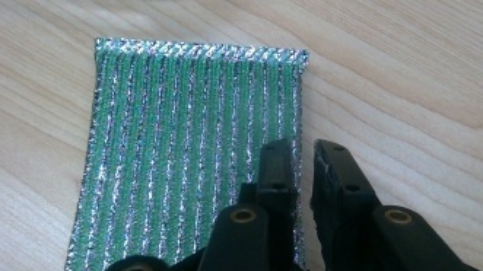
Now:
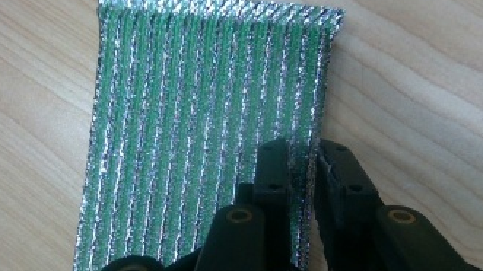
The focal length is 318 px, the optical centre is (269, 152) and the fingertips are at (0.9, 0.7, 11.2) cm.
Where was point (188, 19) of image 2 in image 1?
[180, 59]
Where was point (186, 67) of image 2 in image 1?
[179, 97]
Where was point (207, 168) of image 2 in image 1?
[204, 184]
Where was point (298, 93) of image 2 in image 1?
[280, 114]
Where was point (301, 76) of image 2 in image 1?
[281, 100]
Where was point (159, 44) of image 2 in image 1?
[155, 79]
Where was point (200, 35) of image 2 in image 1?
[192, 71]
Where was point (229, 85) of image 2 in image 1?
[220, 110]
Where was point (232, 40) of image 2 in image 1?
[220, 74]
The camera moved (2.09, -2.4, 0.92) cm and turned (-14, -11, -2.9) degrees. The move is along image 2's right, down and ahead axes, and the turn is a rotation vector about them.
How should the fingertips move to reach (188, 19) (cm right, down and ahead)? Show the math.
Match in image 1: (180, 59)
Lens distortion: small
Without the rotation = (180, 59) rotated by (14, 11, 2.9) degrees = (245, -32)
Parallax in x = 245 - 188 = 57 px
Pixels from centre = 245 - 269 = -24 px
Depth = (focal length * move right - pixels from centre * move ahead) / parallax = (318 * 2.09 - (-24) * 0.92) / 57 = (664.62 - (-22.08)) / 57 = 686.7 / 57 = 12.0 cm
Right of the camera = (x - centre x) * depth / focal length = (188 - 269) * 12.0 / 318 = -3.1 cm
Down from the camera = (y - centre y) * depth / focal length = (19 - 152) * 12.0 / 318 = -5.0 cm
From the fingertips = (right, down, depth) - fingertips = (-3.1, -5.0, 12.0) - (0.9, 0.7, 11.2) = (-4.0, -5.7, 0.8) cm
Would the fingertips close on that exact spot? no
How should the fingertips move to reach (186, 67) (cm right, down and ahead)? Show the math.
Match in image 1: (179, 97)
Lens distortion: small
Without the rotation = (179, 97) rotated by (14, 11, 2.9) degrees = (243, 12)
Parallax in x = 243 - 186 = 57 px
Pixels from centre = 243 - 269 = -26 px
Depth = (focal length * move right - pixels from centre * move ahead) / parallax = (318 * 2.09 - (-26) * 0.92) / 57 = (664.62 - (-23.92)) / 57 = 688.54 / 57 = 12.1 cm
Right of the camera = (x - centre x) * depth / focal length = (186 - 269) * 12.1 / 318 = -3.2 cm
Down from the camera = (y - centre y) * depth / focal length = (67 - 152) * 12.1 / 318 = -3.2 cm
From the fingertips = (right, down, depth) - fingertips = (-3.2, -3.2, 12.1) - (0.9, 0.7, 11.2) = (-4.1, -3.9, 0.9) cm
Would the fingertips close on that exact spot? no
